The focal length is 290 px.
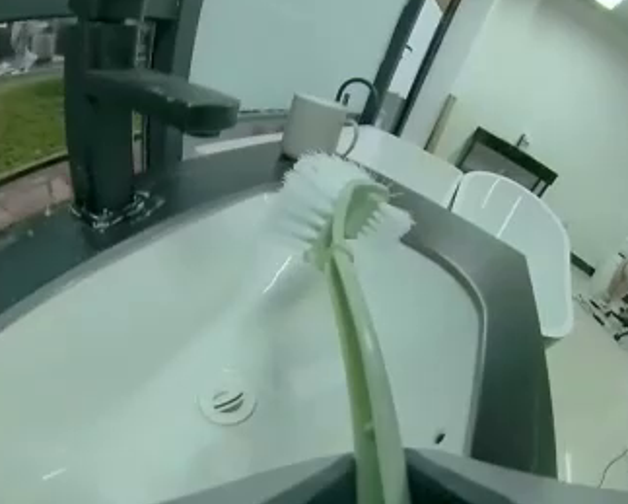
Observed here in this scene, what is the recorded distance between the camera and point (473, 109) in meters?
3.670

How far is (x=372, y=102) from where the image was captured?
250.4cm

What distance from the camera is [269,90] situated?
1.374 meters

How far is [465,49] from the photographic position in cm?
296.6

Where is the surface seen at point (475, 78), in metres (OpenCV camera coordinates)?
(2.106, -2.525, 3.496)

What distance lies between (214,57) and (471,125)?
3.938 m

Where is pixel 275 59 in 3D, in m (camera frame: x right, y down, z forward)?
(-0.204, -0.880, 1.283)

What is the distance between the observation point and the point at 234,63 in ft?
3.618

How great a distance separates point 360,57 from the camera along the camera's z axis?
1.937 meters

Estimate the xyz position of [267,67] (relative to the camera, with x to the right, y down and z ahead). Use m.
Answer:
(-0.233, -0.830, 1.271)

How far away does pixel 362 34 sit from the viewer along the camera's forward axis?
178.7 cm

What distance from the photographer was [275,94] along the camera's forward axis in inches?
56.11

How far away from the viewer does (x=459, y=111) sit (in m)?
3.759
